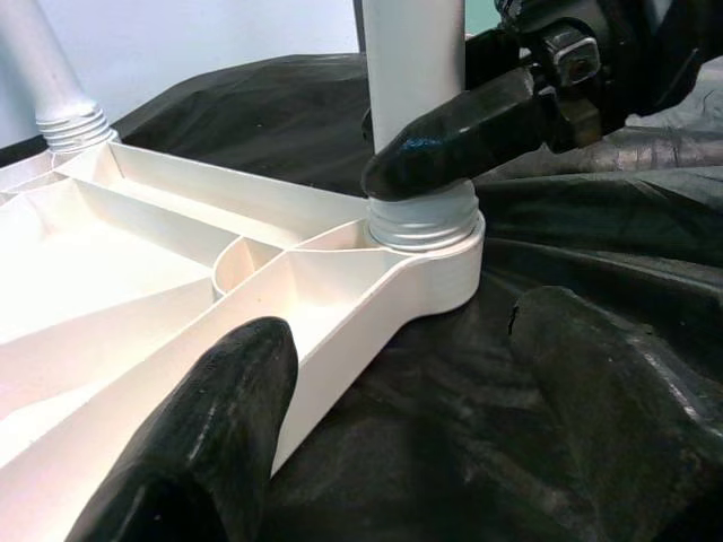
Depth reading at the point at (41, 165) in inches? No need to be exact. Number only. 13
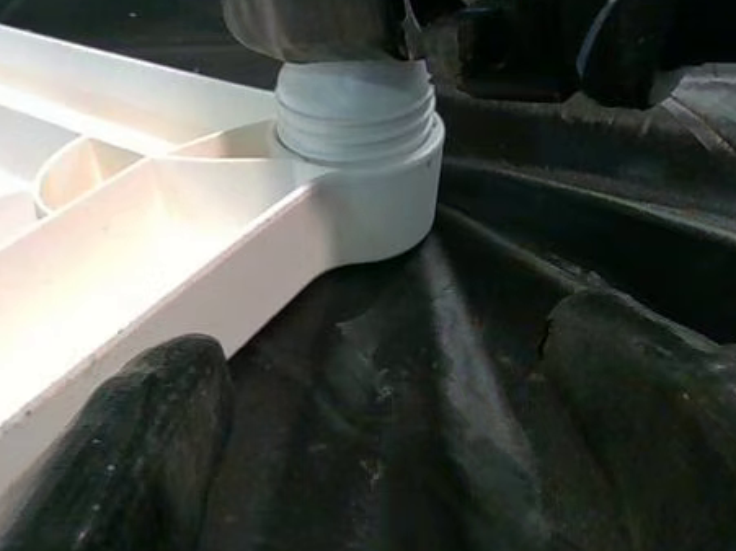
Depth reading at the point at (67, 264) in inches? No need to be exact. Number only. 7
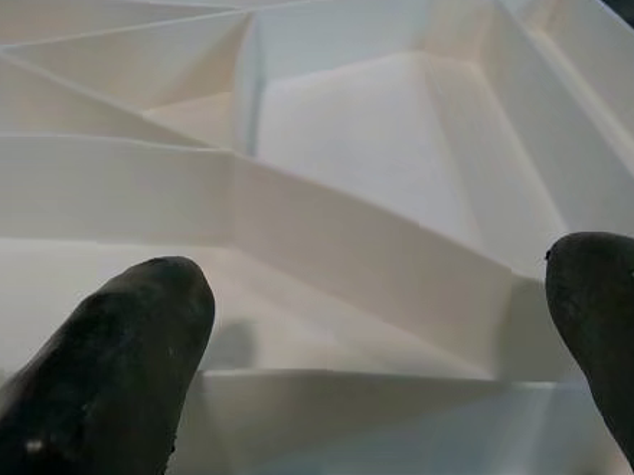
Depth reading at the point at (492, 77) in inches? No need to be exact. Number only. 10
